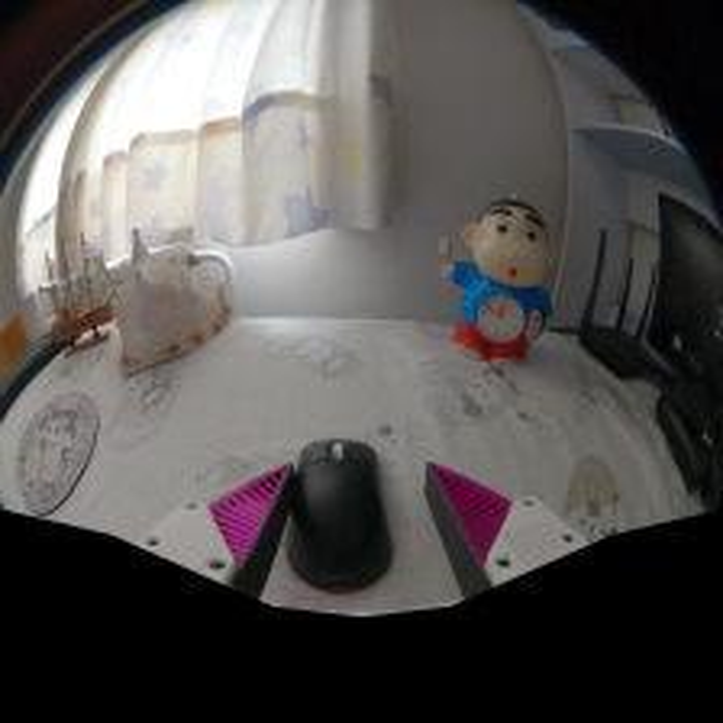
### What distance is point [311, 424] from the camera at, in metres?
0.257 metres

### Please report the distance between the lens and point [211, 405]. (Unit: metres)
0.267 metres

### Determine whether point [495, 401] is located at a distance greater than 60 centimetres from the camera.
no

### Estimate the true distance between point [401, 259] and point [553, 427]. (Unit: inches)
19.9 inches

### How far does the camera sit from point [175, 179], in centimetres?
48.2 centimetres

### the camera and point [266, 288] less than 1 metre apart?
yes

